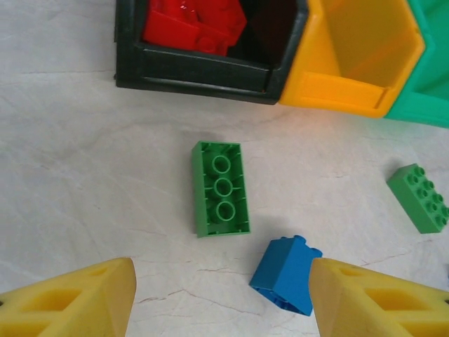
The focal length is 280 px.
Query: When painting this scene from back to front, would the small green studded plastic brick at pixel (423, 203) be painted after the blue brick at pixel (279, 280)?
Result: no
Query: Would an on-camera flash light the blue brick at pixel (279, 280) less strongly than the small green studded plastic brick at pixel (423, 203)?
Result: no
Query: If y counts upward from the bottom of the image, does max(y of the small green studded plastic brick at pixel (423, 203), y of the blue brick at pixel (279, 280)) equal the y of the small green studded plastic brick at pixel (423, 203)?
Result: yes
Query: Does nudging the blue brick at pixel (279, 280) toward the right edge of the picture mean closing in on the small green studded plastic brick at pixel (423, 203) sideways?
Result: yes
